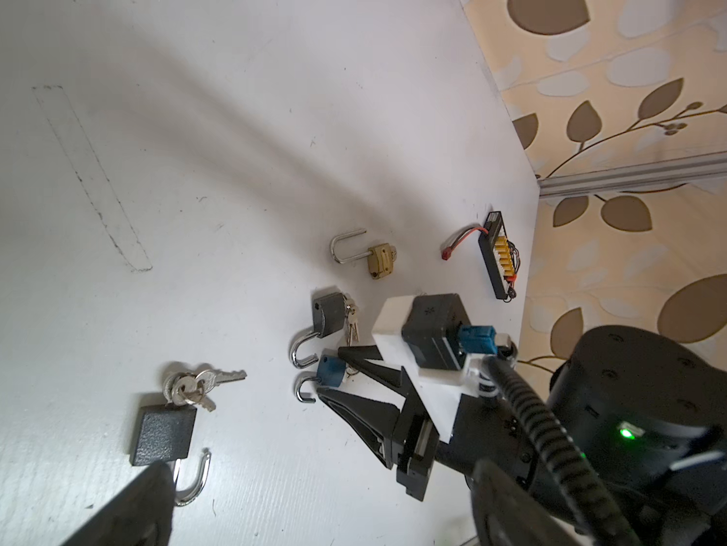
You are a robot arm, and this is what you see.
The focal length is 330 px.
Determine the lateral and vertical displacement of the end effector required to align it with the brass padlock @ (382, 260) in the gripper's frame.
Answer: 0.061m to the right, 0.031m down
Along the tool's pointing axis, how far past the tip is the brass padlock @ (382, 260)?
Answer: ~0.245m
